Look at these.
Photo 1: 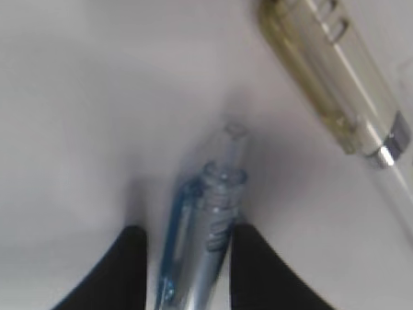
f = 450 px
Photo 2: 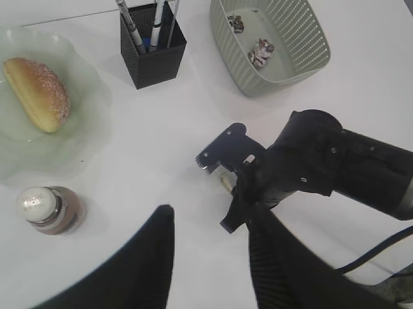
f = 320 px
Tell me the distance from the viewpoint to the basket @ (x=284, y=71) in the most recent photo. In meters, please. About 0.615 meters from the camera.
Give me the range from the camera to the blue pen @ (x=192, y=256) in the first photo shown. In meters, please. That's 0.111 meters.
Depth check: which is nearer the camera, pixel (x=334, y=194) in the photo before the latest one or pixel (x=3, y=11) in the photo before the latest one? Pixel (x=3, y=11) in the photo before the latest one is the nearer one.
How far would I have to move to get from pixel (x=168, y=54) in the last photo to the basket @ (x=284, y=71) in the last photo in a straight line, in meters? Around 0.258 meters.
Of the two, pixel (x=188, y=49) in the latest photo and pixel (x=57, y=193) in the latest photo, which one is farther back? Pixel (x=188, y=49) in the latest photo is further.
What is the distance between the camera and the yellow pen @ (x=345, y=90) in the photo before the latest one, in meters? Roughly 0.100 meters from the viewpoint.
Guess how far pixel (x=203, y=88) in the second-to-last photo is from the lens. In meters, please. Depth: 0.102 meters.
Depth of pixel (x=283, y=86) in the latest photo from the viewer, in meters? Approximately 0.546 meters.
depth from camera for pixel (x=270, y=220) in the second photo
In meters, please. About 0.103 meters from the camera.
